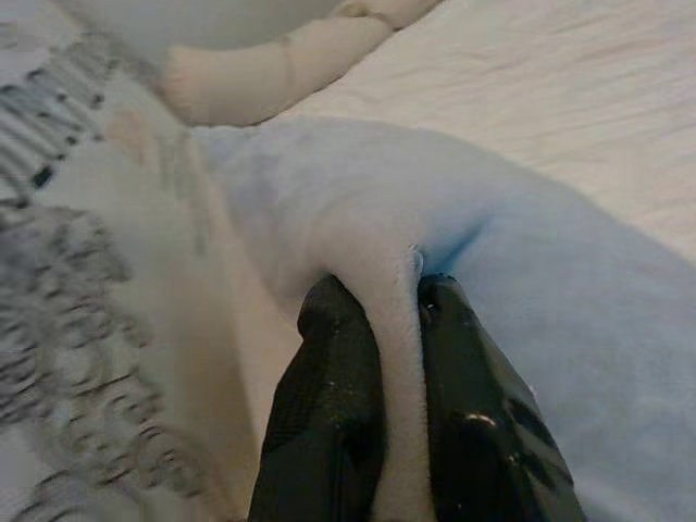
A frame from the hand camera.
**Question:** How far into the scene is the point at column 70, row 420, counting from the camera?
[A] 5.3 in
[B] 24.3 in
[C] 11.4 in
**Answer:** A

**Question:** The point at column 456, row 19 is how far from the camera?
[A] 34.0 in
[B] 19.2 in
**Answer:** A

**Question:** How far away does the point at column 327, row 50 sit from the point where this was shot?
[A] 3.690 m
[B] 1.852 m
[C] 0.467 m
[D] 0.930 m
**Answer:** D

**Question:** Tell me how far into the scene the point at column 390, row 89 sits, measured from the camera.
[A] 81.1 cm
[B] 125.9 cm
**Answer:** A

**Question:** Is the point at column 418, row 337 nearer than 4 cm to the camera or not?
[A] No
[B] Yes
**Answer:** A

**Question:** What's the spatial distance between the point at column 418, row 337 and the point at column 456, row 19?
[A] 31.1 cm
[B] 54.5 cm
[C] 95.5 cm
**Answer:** C

